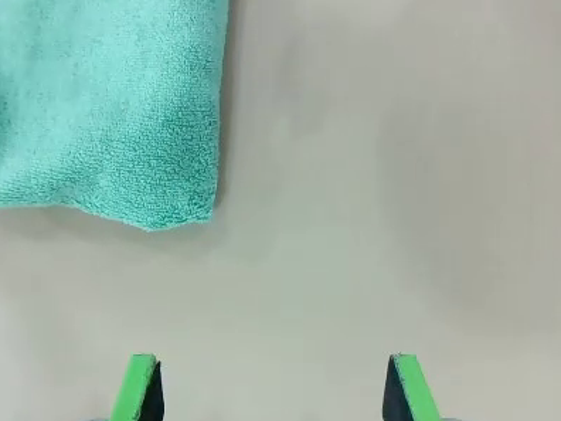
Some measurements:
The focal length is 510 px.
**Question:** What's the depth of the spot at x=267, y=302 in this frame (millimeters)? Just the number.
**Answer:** 301

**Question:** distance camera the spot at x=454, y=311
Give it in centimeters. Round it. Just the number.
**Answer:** 28

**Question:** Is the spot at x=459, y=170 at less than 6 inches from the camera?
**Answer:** nope

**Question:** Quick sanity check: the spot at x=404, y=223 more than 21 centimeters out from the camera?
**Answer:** yep

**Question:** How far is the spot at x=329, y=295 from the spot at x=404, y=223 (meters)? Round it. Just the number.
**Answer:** 0.06

